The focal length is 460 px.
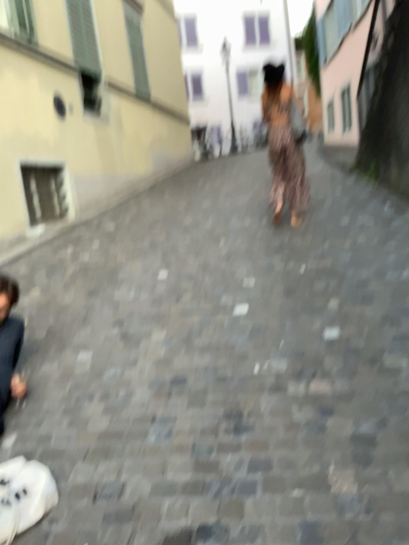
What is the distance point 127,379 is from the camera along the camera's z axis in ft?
7.97

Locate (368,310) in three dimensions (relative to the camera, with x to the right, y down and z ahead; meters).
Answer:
(1.02, 0.27, 2.85)

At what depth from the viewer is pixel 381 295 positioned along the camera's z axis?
3004 mm

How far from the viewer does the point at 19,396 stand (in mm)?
2162

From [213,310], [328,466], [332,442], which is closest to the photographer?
[328,466]

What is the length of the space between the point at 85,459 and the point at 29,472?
0.23 metres

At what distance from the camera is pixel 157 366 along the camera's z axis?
2504mm

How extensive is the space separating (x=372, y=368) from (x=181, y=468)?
1.12m

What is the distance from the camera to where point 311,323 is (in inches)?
109

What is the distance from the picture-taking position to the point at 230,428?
77.5 inches

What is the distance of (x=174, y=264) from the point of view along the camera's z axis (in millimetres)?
3754

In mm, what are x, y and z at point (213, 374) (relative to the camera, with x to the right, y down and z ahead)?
(48, 552, 2346)

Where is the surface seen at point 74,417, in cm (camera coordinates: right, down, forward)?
(-61, 71, 216)

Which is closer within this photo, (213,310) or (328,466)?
(328,466)

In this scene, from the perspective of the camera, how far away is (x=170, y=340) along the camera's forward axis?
274 centimetres

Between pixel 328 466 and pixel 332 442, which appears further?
pixel 332 442

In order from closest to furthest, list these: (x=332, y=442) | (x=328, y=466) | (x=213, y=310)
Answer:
(x=328, y=466) < (x=332, y=442) < (x=213, y=310)

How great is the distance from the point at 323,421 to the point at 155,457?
0.73 metres

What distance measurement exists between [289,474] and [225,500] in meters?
0.27

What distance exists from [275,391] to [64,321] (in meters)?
1.69

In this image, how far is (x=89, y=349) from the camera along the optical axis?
9.11ft

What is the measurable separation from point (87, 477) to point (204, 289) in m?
1.81
